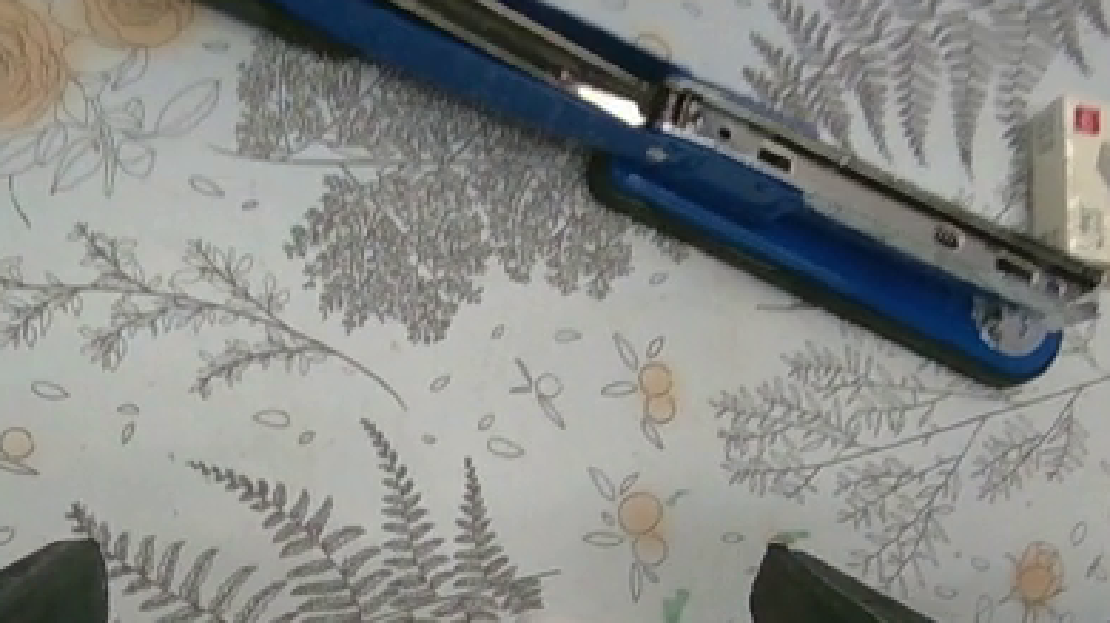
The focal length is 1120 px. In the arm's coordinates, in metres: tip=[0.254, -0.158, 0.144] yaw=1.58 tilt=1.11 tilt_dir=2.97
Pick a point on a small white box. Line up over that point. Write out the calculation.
Small white box: at (1085, 146)
Going straight down, the gripper lands at: (265, 612)
Offset right in the image ≈ 0.240 m
Offset up in the image ≈ 0.143 m
Image right, in the arm's axes = (cos(yaw), sin(yaw)) = (cos(1.58), sin(1.58)) = (-0.009, 1.000)
Image up, in the arm's axes = (-sin(yaw), cos(yaw)) = (-1.000, -0.009)
Move = offset right * image right + offset up * image up = 0.240 * (-0.009, 1.000) + 0.143 * (-1.000, -0.009) = (-0.145, 0.239) m
Goal = tip + move = (0.254, -0.158) + (-0.145, 0.239) = (0.109, 0.081) m
Length of the move = sqrt((-0.145)^2 + 0.239^2) = 0.280 m
Already lined up (within 0.02 m)? 0.280 >= 0.02, so no
